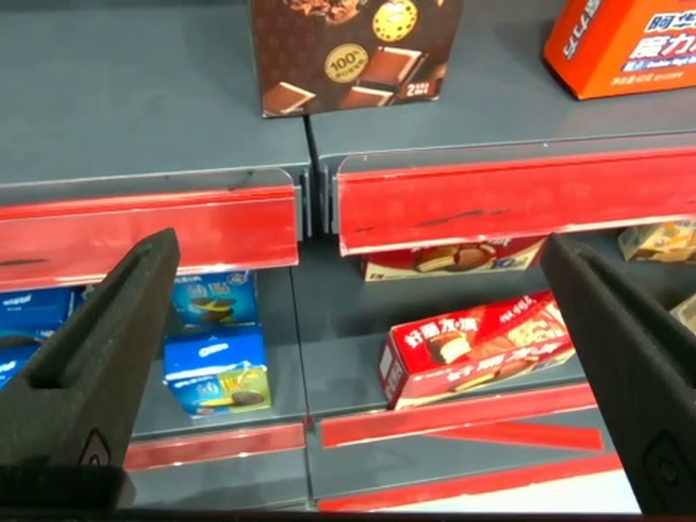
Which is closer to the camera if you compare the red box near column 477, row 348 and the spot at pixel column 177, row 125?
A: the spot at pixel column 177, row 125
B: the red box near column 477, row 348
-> A
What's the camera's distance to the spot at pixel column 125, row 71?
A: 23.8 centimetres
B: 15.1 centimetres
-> A
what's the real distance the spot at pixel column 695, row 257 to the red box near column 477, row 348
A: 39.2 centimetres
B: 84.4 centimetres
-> A
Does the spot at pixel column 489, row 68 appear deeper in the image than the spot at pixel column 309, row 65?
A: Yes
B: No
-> A
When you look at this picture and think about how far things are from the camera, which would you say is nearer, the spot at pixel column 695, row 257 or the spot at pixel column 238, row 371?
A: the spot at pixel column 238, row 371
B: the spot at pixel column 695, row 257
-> A
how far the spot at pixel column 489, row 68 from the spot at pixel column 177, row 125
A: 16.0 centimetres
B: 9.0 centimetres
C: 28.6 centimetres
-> A
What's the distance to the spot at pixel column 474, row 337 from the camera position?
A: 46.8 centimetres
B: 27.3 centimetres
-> A
